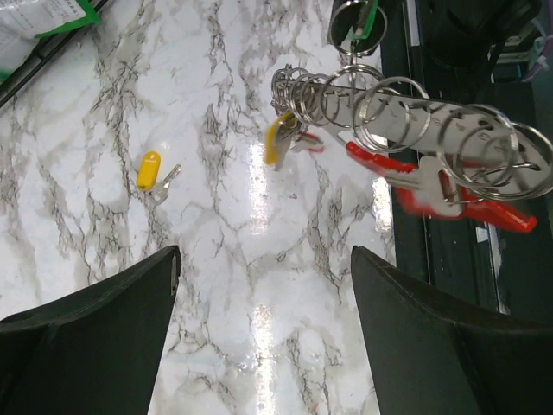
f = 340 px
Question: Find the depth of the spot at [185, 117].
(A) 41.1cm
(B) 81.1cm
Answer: A

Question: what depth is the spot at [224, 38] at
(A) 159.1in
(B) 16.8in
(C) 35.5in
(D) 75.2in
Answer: B

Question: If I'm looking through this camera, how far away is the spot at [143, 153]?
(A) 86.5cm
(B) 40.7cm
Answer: B

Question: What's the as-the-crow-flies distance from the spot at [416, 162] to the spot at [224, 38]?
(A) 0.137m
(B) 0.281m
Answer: B

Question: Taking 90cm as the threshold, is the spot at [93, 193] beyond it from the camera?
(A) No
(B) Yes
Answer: A

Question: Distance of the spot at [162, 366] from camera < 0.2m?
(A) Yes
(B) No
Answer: B

